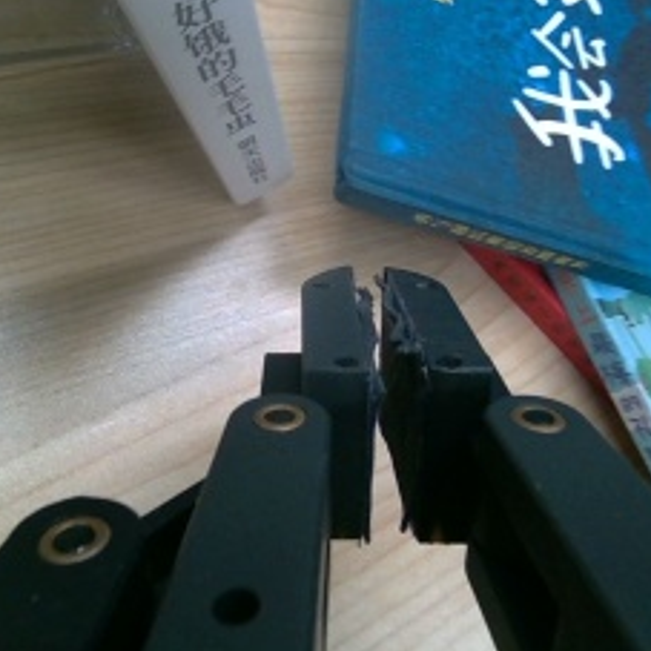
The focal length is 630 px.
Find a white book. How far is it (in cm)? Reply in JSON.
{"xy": [187, 4], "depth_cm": 7.8}
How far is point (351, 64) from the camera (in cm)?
15.0
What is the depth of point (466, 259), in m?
0.173
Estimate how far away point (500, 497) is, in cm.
7.0
